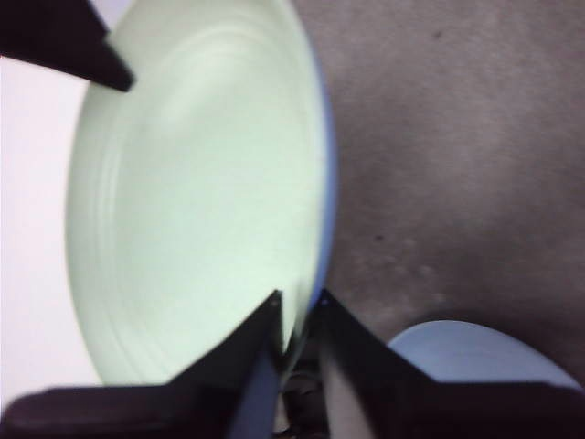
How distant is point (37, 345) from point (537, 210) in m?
0.707

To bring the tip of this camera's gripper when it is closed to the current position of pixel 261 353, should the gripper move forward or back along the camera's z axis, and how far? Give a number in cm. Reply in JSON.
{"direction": "back", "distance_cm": 3.9}

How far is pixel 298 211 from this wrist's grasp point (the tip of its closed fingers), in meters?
0.033

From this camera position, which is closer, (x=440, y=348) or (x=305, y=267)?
(x=305, y=267)

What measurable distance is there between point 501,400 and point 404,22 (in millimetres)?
333

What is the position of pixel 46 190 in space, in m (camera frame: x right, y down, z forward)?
(-0.457, -0.053, 0.753)

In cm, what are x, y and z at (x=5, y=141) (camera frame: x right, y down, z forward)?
(-52.7, -14.1, 74.5)

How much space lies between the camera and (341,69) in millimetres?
393

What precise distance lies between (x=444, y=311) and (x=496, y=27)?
0.652ft

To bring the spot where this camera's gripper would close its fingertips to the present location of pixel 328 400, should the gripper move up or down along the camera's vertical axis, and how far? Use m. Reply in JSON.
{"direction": "down", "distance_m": 0.018}

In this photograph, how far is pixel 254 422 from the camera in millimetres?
90

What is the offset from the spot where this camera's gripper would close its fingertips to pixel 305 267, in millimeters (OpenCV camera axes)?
(2, -11, 4)

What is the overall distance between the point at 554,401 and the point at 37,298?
77.9cm

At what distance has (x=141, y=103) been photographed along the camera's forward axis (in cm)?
20.2

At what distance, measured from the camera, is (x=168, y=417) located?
0.052 meters

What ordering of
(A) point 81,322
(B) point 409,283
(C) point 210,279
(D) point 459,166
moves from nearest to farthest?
(C) point 210,279
(A) point 81,322
(D) point 459,166
(B) point 409,283

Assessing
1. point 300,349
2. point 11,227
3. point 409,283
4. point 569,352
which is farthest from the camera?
point 11,227

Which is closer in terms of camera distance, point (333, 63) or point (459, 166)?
point (459, 166)

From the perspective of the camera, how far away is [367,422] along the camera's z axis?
0.073 m

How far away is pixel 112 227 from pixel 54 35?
0.088 meters

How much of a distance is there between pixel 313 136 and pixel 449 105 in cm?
19.3

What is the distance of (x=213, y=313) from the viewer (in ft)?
0.544

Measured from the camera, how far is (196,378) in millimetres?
80

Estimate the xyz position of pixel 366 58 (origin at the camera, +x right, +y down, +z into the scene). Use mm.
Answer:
(58, -141, 365)

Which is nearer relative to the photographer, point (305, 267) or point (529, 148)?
point (305, 267)

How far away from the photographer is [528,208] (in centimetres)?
26.1

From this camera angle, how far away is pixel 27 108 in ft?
2.600
